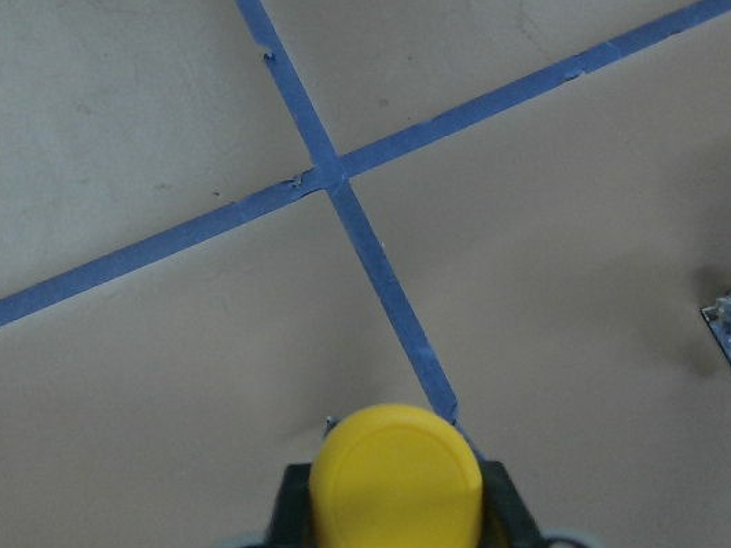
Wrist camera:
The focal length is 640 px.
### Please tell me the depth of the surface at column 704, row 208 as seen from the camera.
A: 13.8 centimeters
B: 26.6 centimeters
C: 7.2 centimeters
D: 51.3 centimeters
B

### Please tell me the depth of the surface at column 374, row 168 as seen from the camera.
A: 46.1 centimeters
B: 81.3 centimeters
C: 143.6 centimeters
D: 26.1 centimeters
D

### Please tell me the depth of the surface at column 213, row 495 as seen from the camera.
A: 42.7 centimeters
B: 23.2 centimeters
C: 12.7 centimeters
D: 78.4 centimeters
B

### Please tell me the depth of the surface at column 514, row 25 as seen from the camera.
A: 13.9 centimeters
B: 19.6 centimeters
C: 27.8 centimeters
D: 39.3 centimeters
C

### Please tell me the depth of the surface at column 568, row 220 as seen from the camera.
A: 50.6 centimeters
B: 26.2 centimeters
B

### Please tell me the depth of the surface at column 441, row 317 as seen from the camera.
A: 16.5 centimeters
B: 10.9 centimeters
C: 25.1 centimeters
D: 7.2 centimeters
C

